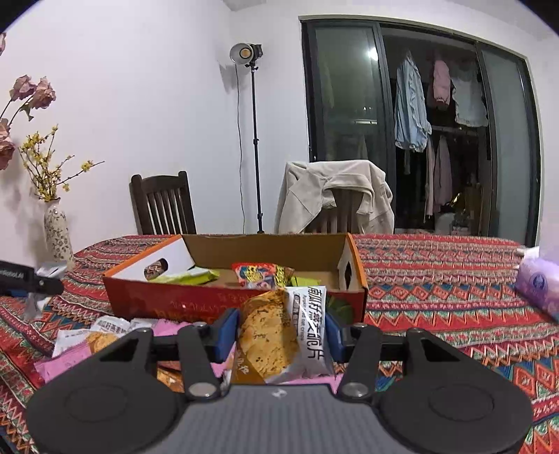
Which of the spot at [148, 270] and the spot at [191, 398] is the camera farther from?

spot at [148, 270]

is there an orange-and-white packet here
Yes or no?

Yes.

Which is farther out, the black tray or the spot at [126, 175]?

Not found.

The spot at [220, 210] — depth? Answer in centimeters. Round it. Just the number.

166

